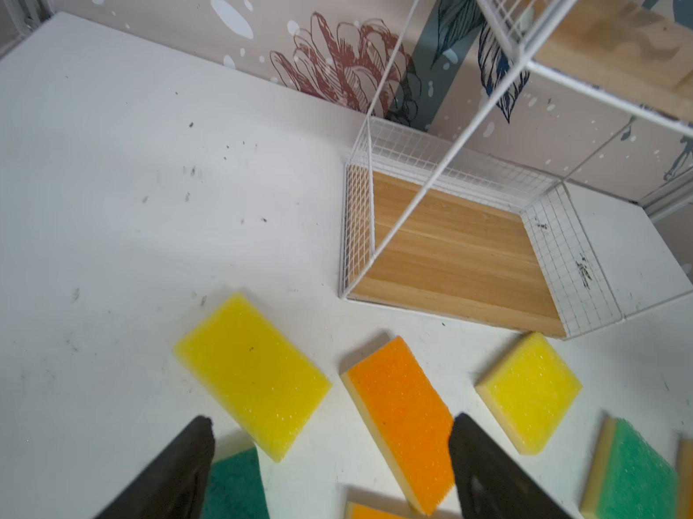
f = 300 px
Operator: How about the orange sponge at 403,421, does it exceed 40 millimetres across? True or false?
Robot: true
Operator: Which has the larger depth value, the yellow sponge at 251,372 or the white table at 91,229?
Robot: the white table
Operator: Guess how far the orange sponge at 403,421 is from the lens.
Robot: about 259 millimetres
